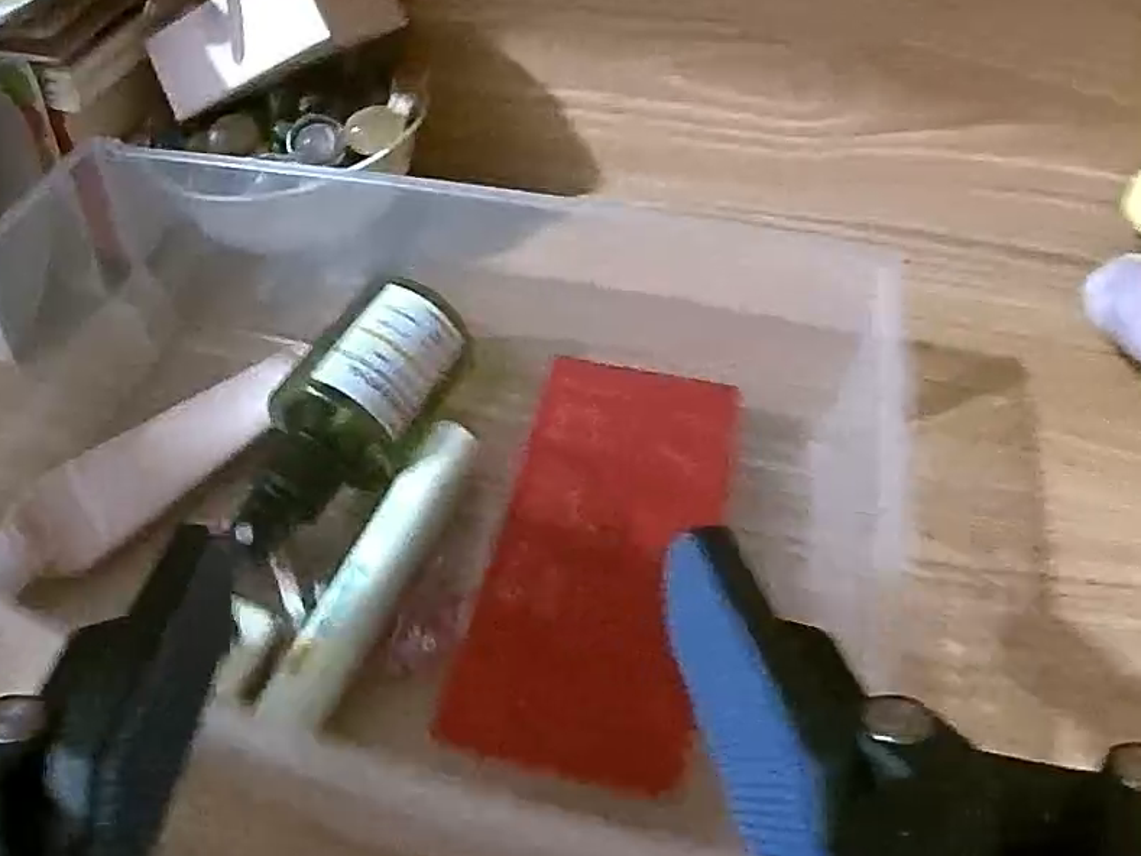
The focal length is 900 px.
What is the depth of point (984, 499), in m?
0.236
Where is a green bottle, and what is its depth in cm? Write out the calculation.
Pixel: (344, 418)
Endpoints: (251, 550), (433, 294)
Apparent span = sqrt((433 - 251)**2 + (550 - 294)**2) = 314 px
True span ~ 8.9 cm
Distance from the camera = focal length * true span / apparent span = 900 * 8.9 / 314 = 25.5 cm
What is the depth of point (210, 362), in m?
0.312
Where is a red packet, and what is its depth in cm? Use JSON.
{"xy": [561, 680], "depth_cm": 18.1}
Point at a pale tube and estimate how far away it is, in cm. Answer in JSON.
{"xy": [369, 581], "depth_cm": 22.2}
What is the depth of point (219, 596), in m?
0.104
